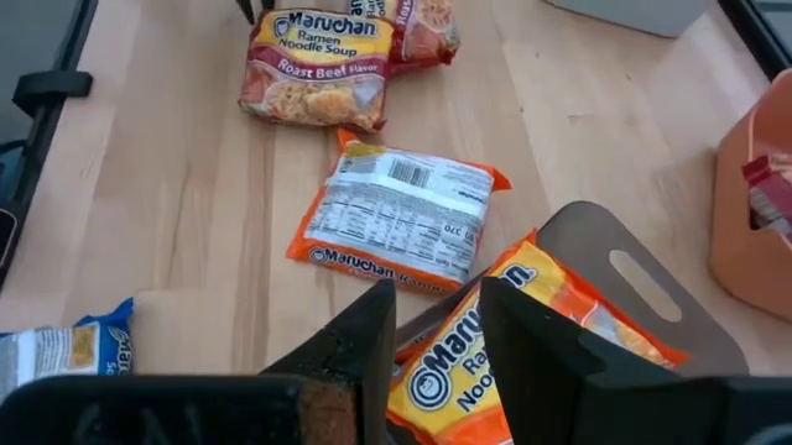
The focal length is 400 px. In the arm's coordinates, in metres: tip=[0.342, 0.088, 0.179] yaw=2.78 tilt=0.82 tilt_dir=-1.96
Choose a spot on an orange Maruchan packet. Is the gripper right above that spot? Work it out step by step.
Orange Maruchan packet: pixel (452, 371)
Where the gripper would land: (409, 362)
Gap right in the image ≈ 0.023 m
Gap up in the image ≈ -0.005 m
Image right, in the arm's axes = (cos(yaw), sin(yaw)) = (cos(2.78), sin(2.78)) = (-0.935, 0.354)
Image up, in the arm's axes = (-sin(yaw), cos(yaw)) = (-0.354, -0.935)
Move = gap right × image right + gap up × image up = 0.023 × (-0.935, 0.354) + (-0.005) × (-0.354, -0.935) = (-0.020, 0.013) m
Target = tip + move = (0.342, 0.088) + (-0.020, 0.013) = (0.322, 0.101) m
Length of the move = √((-0.020)² + 0.013²) = 0.024 m
Lined up (within 0.02 m)? 0.024 ≥ 0.02, so no
